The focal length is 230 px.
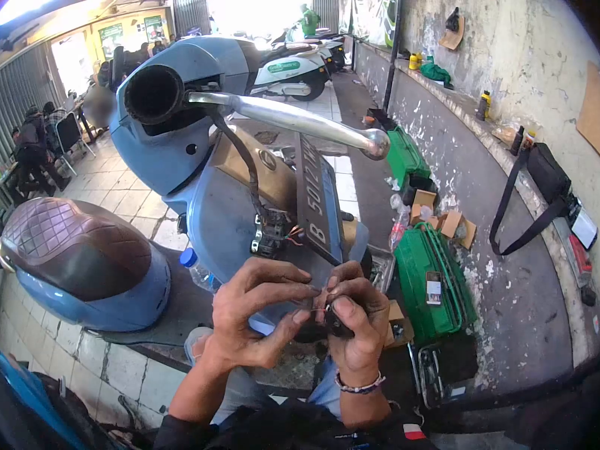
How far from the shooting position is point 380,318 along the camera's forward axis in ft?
0.77

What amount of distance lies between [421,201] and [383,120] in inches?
52.48

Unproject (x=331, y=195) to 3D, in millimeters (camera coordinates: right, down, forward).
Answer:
(64, -59, 465)

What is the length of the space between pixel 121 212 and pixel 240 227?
1.98m

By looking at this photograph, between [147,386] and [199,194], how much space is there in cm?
119.6

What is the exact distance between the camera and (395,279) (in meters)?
1.22

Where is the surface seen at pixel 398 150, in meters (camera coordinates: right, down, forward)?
(0.806, -0.601, 1.683)

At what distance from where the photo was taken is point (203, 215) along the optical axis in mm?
269

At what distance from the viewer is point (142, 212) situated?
1.54m

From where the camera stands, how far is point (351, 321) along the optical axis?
7.86 inches

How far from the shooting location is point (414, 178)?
4.811ft

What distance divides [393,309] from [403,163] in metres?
1.09

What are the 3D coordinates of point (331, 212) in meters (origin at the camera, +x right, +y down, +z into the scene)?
(0.059, -0.022, 0.427)

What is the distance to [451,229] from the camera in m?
1.02

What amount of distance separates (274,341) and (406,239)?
3.754ft

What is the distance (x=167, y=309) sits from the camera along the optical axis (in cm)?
73.0

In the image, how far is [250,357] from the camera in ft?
0.67
